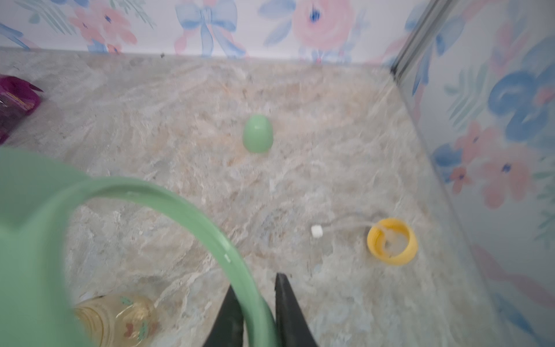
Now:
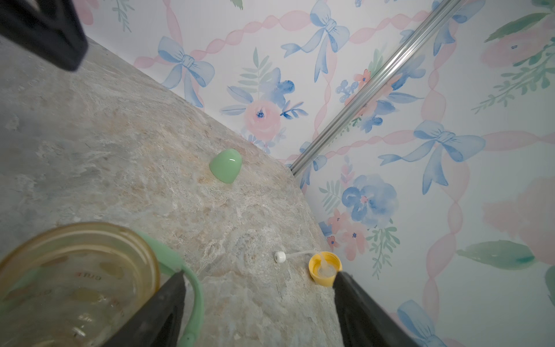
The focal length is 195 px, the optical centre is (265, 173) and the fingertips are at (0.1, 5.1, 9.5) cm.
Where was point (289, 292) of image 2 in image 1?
[325, 269]
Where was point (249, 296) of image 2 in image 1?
[268, 276]
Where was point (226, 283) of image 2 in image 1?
[244, 265]
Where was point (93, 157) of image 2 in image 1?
[146, 181]
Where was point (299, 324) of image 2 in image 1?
[331, 304]
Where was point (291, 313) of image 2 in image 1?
[320, 292]
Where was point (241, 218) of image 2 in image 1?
[274, 192]
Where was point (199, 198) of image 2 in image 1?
[227, 184]
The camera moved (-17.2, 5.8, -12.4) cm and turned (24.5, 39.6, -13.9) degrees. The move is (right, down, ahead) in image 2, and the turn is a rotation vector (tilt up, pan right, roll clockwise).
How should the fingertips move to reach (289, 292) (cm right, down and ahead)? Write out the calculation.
In image 1: (325, 269)
Lens distortion: small
Corrected for the turn = (325, 269) rotated by (-24.5, -39.6, 13.9) degrees = (122, 431)
Disparity in x = 122 - 289 = -167 px
Pixels from centre = 122 - 265 = -143 px
Depth = (focal length * move right - pixels from centre * move ahead) / disparity = (195 * (-17.2) - (-143) * (-12.4)) / (-167) = (-3354 - 1773.2) / (-167) = -5127.2 / (-167) = 30.7 cm
Right of the camera ≈ 3.8 cm
Down from the camera ≈ 17.5 cm
Offset = (right, down, depth) - fingertips = (3.8, 17.5, 30.7) - (0.1, 5.1, 9.5) = (3.7, 12.4, 21.2) cm
Between the fingers? no
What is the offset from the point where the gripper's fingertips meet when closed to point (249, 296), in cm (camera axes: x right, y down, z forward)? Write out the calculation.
In image 1: (268, 276)
Lens distortion: small
Corrected for the turn = (268, 276) rotated by (-24.5, -39.6, 13.9) degrees = (-29, 503)
Disparity in x = -29 - 249 = -278 px
Pixels from centre = -29 - 265 = -294 px
Depth = (focal length * move right - pixels from centre * move ahead) / disparity = (195 * (-17.2) - (-294) * (-12.4)) / (-278) = (-3354 - 3645.6) / (-278) = -6999.6 / (-278) = 25.2 cm
Right of the camera ≈ -2.1 cm
Down from the camera ≈ 14.9 cm
Offset = (right, down, depth) - fingertips = (-2.1, 14.9, 25.2) - (0.1, 5.1, 9.5) = (-2.2, 9.8, 15.7) cm
Between the fingers? no
